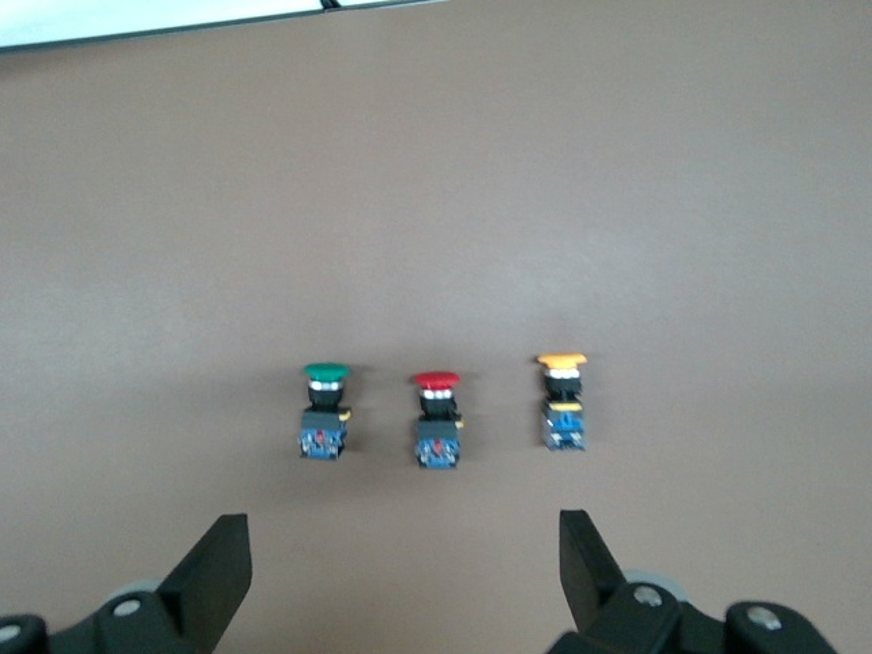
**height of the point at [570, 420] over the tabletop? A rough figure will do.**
about 3 centimeters

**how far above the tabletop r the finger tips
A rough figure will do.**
about 30 centimeters

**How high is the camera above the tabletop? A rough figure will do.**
about 46 centimeters

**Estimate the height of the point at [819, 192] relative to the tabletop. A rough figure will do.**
about 0 centimeters

